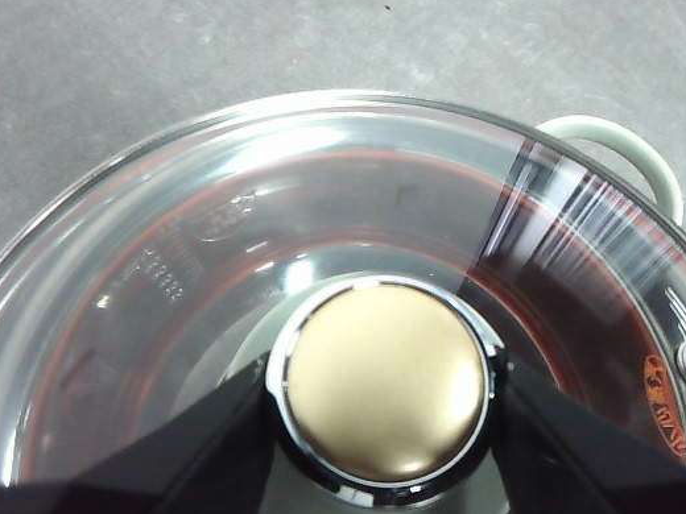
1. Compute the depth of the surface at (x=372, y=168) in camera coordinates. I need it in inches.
7.8 inches
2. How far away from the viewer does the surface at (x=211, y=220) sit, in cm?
19.6 centimeters
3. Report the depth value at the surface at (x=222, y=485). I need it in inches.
3.9 inches
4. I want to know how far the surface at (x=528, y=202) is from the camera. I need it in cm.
19.6 centimeters
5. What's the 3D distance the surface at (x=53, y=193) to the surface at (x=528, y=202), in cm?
27.8 centimeters
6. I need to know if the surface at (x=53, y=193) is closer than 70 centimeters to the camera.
yes
